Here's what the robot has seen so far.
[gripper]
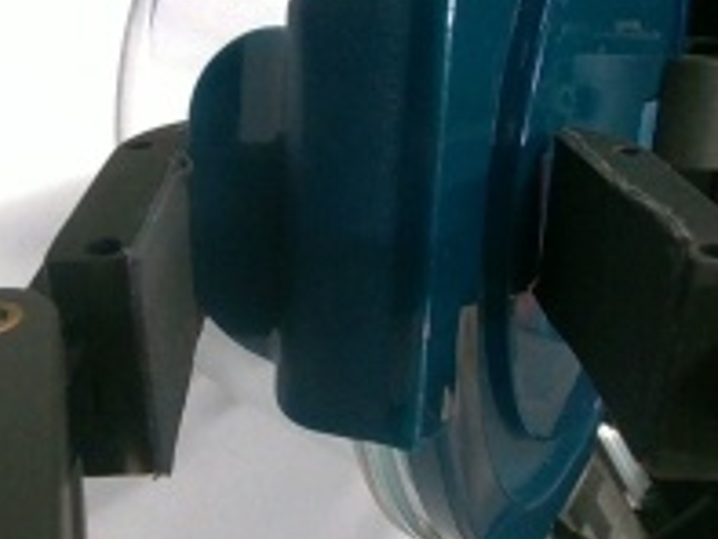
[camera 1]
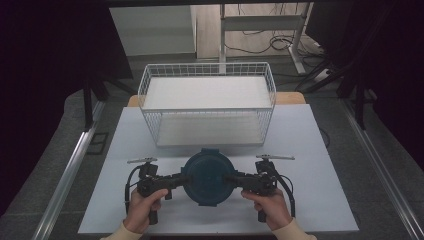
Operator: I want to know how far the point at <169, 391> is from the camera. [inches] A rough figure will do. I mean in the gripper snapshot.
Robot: 4 inches
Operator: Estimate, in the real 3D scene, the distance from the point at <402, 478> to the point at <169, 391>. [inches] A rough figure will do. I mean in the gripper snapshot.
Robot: 2 inches
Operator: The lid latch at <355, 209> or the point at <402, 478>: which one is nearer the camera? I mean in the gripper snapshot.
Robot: The lid latch at <355, 209>
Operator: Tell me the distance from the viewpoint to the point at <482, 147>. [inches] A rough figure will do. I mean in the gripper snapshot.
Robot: 4 inches
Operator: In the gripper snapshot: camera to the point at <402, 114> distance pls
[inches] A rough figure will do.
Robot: 4 inches
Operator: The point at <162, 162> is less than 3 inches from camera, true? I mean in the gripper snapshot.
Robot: Nope
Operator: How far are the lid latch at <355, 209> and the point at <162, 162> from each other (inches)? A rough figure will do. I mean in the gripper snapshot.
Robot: 1 inch
